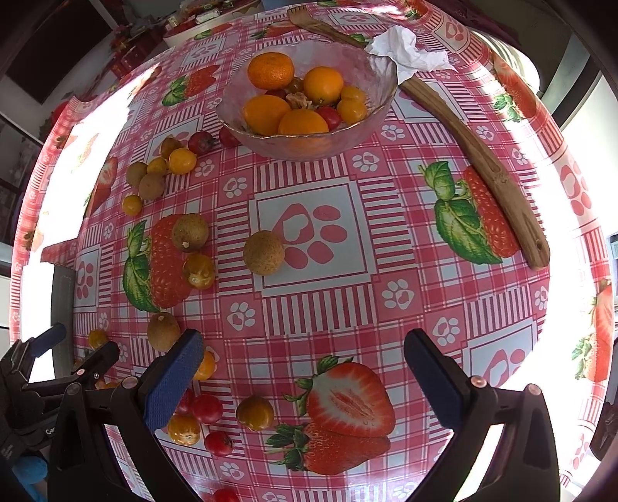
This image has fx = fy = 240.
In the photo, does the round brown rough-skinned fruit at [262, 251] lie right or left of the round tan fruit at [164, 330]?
right

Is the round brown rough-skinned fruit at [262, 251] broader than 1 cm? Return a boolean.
true

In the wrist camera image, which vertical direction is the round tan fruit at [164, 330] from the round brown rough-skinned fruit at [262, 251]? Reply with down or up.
down

